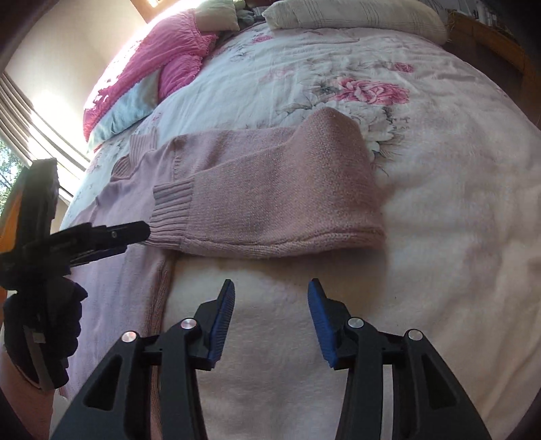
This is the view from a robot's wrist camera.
Question: Which of the two, the spot at pixel <348, 249> or the spot at pixel <127, 125>, is further from the camera?
Answer: the spot at pixel <127, 125>

Question: Which of the two, the spot at pixel <378, 156> or the spot at pixel <108, 136>, is further from the camera?
Answer: the spot at pixel <108, 136>

Question: Which of the two, the spot at pixel <325, 366> or the spot at pixel <184, 346>, is further from the camera?
Answer: the spot at pixel <325, 366>

